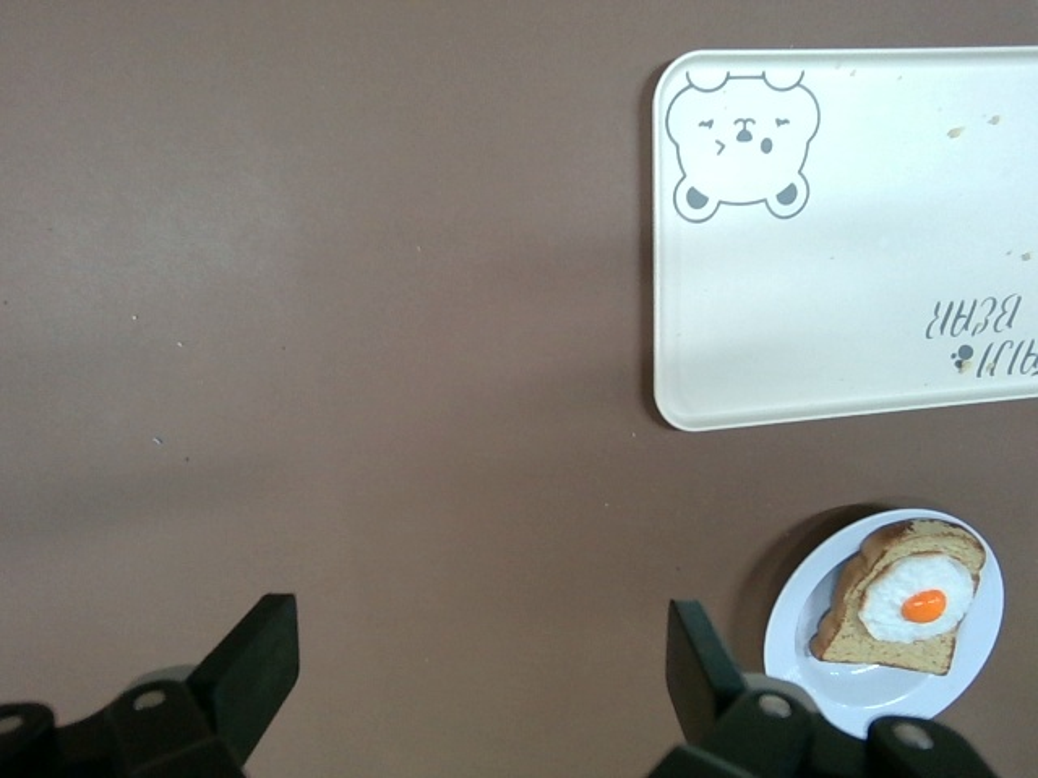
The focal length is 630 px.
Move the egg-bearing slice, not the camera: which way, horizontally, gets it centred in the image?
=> left
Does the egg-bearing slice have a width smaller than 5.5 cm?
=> no
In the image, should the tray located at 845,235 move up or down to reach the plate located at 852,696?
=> down
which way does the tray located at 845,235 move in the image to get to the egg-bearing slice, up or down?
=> down
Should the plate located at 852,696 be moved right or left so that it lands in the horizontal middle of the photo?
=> left
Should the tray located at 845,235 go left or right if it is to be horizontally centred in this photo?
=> left
